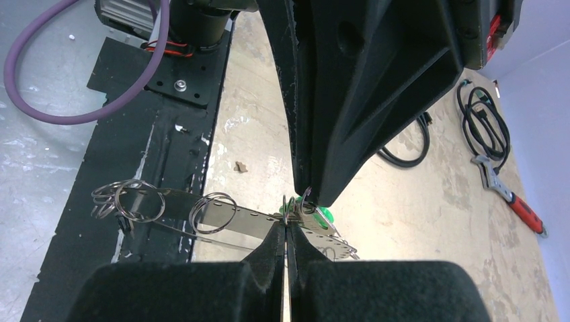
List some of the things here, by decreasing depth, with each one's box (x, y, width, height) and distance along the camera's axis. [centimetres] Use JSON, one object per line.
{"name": "coiled black cable", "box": [456, 79, 55, 95], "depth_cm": 69.0}
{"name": "red handled adjustable wrench", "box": [471, 155, 77, 83], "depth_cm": 57.5}

